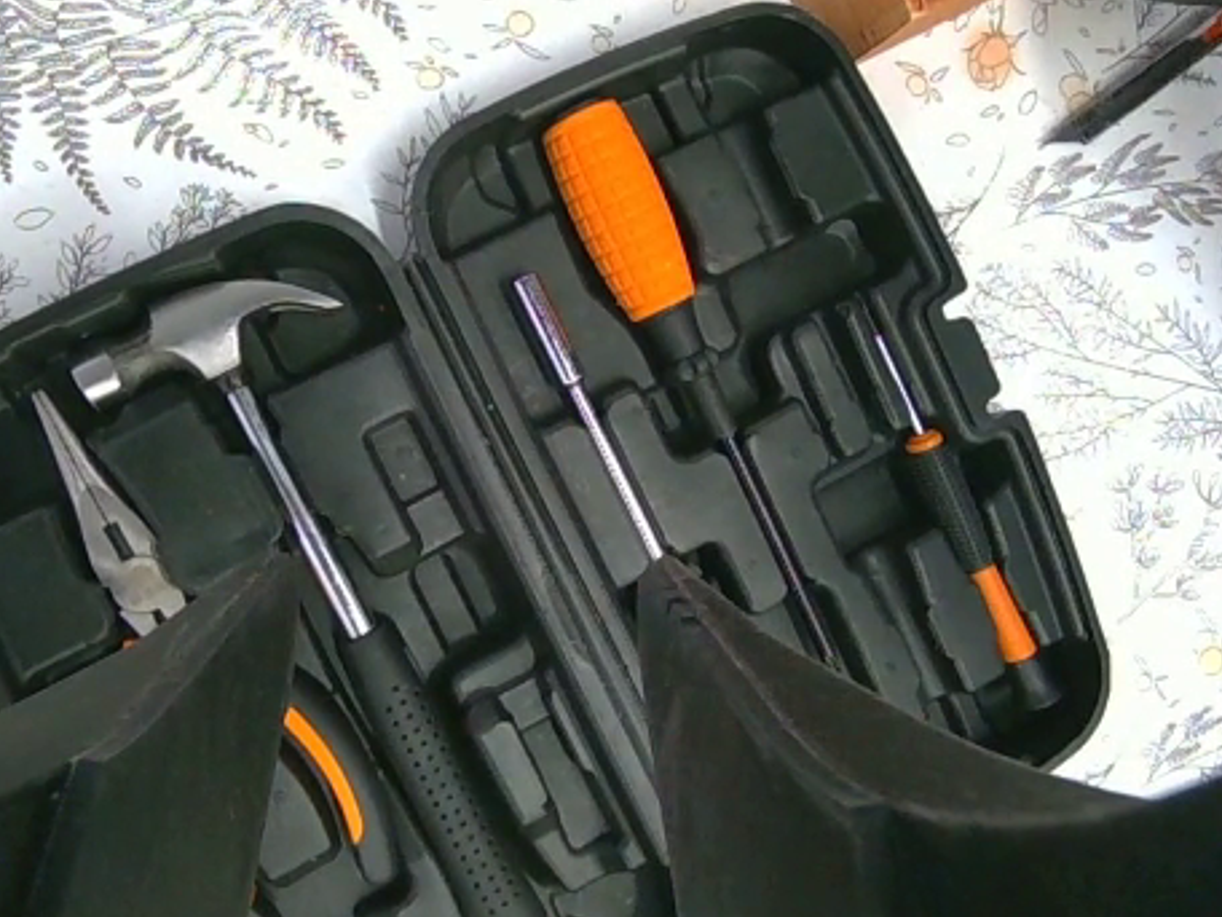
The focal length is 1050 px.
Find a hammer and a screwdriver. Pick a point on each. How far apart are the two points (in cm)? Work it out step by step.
Hammer: pixel (194, 333), depth: about 27.9 cm
Screwdriver: pixel (939, 475), depth: about 31.8 cm
Gap in the image plane: about 22.0 cm
Depth gap = 31.8 - 27.9 = 3.9 cm
Total distance = sqrt(gap in the image plane^2 + depth gap^2) = sqrt(22.0^2 + 3.9^2) = 22.3 cm
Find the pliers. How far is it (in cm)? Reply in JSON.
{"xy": [121, 548], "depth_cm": 27.7}
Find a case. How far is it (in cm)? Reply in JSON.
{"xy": [438, 449], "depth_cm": 29.0}
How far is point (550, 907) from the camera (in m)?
0.304
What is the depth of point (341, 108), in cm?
31.1
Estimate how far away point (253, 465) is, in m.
0.282
